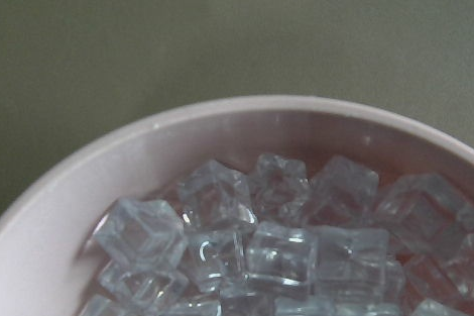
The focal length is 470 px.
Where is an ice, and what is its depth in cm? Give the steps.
Pixel: (139, 233)
Endpoints: (94, 232), (181, 237)
Apparent span = sqrt((181 - 94)**2 + (237 - 232)**2) = 87 px
True span ~ 3.1 cm
Depth = focal length * true span / apparent span = 470 * 3.1 / 87 = 16.7 cm
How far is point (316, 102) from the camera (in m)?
0.118
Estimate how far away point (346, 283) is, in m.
0.168
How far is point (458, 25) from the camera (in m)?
0.209
